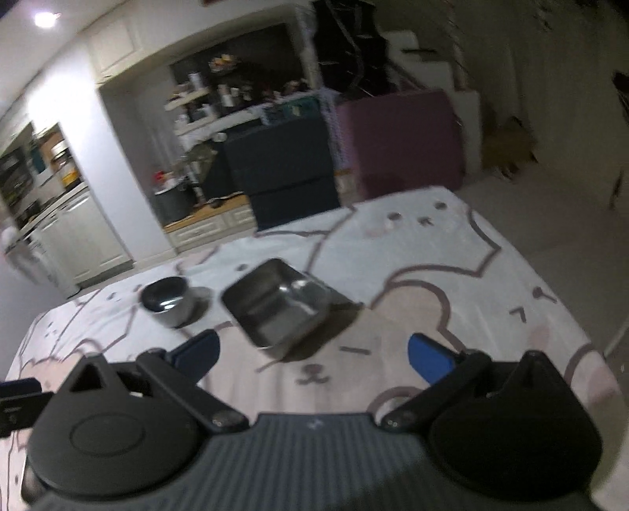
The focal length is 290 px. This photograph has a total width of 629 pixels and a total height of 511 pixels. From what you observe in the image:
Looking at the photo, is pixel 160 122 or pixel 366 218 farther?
pixel 160 122

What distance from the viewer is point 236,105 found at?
1.70 meters

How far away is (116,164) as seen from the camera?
166.8cm

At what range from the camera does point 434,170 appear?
1835 millimetres

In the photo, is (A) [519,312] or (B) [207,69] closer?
(A) [519,312]

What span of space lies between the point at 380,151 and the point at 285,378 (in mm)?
1670

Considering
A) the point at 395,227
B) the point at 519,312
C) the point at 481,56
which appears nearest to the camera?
the point at 519,312

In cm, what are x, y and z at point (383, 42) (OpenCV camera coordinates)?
(42.6, -140.4, 139.5)

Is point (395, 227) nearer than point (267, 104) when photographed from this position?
Yes

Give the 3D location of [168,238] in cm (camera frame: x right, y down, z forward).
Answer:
(-116.7, -22.5, 212.5)

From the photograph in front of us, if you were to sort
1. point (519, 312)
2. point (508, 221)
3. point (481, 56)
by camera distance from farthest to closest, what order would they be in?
point (481, 56) > point (508, 221) > point (519, 312)

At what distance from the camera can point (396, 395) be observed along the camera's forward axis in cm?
25.8

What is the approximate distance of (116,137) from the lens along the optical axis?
1.56 m

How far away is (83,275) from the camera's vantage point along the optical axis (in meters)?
2.22

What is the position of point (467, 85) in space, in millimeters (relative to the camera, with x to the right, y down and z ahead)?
(1130, -1353, 1649)

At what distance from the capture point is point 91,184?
1.71m

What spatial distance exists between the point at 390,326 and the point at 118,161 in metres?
2.17

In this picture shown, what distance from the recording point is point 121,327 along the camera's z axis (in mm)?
451

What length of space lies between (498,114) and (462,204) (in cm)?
256.8

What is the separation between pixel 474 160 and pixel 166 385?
2529 mm

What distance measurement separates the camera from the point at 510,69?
1.77 m

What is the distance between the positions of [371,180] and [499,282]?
1.56 meters

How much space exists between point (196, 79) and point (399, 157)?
4.817 ft
